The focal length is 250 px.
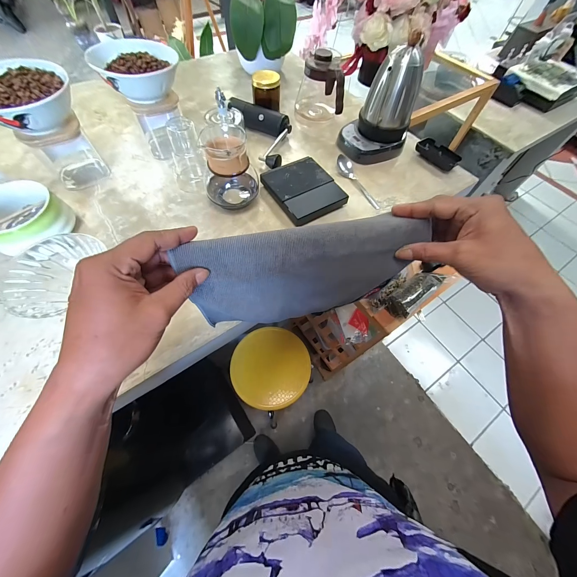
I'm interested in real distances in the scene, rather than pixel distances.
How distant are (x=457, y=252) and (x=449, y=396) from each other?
1553 mm

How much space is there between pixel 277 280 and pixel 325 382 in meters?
1.277

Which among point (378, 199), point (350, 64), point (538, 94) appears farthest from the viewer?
point (538, 94)

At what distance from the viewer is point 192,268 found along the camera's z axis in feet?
0.789

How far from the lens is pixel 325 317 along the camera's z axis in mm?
1032

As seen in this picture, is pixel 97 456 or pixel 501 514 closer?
pixel 97 456

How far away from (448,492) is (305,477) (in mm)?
1334

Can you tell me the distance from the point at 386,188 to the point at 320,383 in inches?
44.62

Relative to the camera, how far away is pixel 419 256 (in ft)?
0.926

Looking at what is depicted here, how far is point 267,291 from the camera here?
301mm

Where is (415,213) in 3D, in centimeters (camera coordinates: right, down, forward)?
(14.8, -8.8, 28.7)

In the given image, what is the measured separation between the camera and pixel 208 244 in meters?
0.243

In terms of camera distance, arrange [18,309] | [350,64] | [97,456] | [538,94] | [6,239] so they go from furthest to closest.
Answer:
[538,94] > [350,64] > [6,239] > [18,309] > [97,456]

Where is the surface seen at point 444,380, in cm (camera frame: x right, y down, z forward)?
(92.8, 54.4, 146.2)

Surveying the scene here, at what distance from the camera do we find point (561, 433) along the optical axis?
0.253m

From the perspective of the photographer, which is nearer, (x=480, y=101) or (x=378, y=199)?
(x=378, y=199)

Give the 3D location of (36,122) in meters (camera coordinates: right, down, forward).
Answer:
(-0.412, -0.272, 0.403)

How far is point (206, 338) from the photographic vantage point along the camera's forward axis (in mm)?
390

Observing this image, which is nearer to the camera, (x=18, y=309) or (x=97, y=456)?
(x=97, y=456)

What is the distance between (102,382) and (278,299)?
0.195m

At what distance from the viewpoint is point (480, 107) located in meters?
1.168

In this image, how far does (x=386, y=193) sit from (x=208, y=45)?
1782 millimetres

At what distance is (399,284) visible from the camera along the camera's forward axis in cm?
63.1
